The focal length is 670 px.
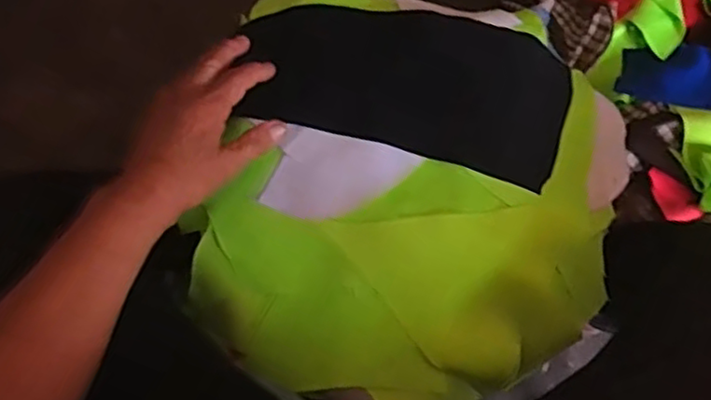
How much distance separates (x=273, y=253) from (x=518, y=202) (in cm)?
19.7

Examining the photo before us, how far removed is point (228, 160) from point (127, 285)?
111 millimetres

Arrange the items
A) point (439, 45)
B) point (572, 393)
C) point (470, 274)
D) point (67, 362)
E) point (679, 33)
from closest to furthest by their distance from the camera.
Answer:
point (67, 362), point (572, 393), point (470, 274), point (439, 45), point (679, 33)

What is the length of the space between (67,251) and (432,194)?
0.262 meters

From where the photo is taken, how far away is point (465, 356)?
1.705ft

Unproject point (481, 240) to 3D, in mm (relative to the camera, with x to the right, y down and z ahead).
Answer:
(98, 31, 516)

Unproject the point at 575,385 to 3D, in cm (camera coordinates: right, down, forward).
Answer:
(15.4, 13.0, 46.5)

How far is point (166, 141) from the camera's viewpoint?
48.4 cm

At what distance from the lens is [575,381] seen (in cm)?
46.6

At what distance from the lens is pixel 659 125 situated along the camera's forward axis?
2.629 ft

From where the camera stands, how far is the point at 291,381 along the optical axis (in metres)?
0.553

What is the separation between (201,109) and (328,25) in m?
0.163

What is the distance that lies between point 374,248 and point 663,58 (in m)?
0.561

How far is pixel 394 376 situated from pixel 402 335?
0.033m

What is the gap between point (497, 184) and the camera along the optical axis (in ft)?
1.729

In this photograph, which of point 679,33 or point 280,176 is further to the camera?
point 679,33

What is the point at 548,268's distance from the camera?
52.5 cm

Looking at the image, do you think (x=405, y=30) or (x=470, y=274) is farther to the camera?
(x=405, y=30)

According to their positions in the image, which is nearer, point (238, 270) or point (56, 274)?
point (56, 274)

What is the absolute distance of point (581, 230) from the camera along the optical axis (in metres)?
0.540

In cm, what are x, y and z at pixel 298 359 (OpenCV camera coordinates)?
(-4.6, 12.8, 54.7)

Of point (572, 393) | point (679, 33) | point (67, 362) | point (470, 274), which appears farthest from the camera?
point (679, 33)

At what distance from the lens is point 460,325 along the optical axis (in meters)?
0.515
